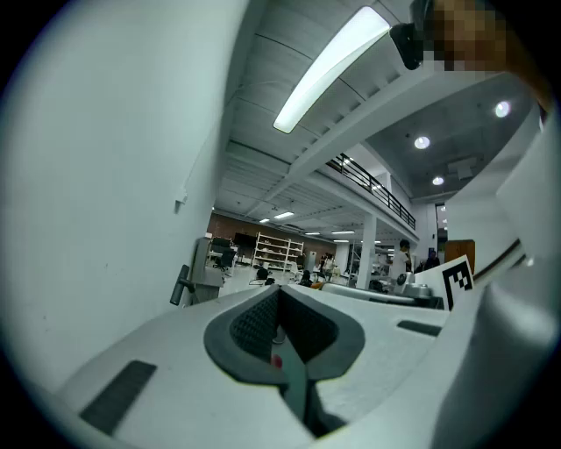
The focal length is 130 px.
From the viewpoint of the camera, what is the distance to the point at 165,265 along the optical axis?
68.2cm

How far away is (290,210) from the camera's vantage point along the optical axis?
13.642 ft

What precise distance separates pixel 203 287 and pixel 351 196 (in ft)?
10.36

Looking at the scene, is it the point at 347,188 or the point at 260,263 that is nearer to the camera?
the point at 347,188

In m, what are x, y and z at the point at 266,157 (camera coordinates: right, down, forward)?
(-0.204, -1.058, 1.992)

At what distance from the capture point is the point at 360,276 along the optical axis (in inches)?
110.18

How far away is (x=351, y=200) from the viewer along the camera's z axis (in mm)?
2615

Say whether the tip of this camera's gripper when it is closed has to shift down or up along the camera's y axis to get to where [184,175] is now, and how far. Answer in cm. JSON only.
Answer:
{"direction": "up", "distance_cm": 34.7}

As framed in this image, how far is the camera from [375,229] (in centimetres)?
294.0

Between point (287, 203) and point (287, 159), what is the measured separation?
6.696 feet

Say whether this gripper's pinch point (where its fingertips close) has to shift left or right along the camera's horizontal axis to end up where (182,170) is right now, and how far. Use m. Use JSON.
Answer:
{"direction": "left", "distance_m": 0.569}

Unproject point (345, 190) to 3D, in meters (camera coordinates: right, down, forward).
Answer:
(1.374, -0.674, 2.540)

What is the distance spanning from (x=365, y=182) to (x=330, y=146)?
2569mm

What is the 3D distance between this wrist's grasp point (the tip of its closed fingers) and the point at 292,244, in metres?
5.50

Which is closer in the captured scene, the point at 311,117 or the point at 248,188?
the point at 311,117

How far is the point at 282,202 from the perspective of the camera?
3.94 meters

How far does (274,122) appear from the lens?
3.296 ft

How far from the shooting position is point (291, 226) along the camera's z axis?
5.42 m

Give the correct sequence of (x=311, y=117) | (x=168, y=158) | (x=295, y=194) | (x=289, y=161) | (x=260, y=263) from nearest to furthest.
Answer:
(x=168, y=158) → (x=311, y=117) → (x=289, y=161) → (x=295, y=194) → (x=260, y=263)

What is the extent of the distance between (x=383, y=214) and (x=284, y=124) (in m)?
3.69

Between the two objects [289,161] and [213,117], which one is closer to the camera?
[213,117]

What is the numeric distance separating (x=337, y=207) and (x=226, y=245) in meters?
3.61

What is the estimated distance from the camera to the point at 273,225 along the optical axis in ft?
17.51

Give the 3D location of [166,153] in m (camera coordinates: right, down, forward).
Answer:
(-0.467, -0.289, 0.407)

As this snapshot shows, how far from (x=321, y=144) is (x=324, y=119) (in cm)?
29.2

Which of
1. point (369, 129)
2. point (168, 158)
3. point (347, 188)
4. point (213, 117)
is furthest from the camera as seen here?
point (347, 188)

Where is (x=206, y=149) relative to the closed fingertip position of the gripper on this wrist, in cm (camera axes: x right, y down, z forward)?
(-60.5, -65.5, 80.9)
